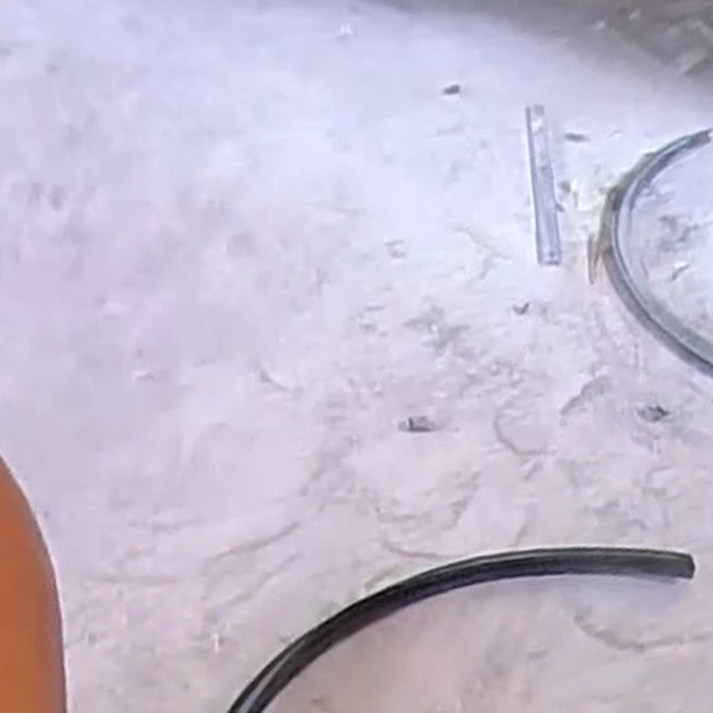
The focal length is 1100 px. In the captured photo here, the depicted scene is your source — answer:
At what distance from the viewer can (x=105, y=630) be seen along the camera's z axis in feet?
2.371

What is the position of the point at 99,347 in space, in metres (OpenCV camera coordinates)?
(-0.209, -0.005, 0.947)

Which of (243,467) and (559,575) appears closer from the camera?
(559,575)

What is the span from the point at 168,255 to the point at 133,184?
0.144 metres

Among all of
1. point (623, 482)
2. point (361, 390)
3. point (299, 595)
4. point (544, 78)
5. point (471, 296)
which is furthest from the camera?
point (544, 78)

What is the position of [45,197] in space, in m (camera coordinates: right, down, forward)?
(-0.298, -0.152, 1.126)

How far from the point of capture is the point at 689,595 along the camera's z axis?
28.90 inches

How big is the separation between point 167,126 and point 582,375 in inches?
23.38

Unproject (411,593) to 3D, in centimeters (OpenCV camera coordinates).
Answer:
(3.7, 15.9, 73.1)

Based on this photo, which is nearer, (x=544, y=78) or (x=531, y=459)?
(x=531, y=459)

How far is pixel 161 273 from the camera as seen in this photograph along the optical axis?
40.14 inches

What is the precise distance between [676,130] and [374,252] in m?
0.476

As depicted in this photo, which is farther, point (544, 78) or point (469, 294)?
point (544, 78)

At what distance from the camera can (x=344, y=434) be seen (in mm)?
867

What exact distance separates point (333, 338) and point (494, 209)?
0.286 metres

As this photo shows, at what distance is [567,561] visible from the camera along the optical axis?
0.751 metres

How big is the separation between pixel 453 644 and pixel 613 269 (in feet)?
1.552

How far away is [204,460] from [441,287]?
29.5 cm

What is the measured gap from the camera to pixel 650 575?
0.745 meters

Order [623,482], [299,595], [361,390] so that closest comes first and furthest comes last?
[299,595], [623,482], [361,390]

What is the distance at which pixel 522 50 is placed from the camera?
143.9cm

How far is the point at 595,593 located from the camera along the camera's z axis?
0.735 m

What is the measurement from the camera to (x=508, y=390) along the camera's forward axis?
2.976 ft
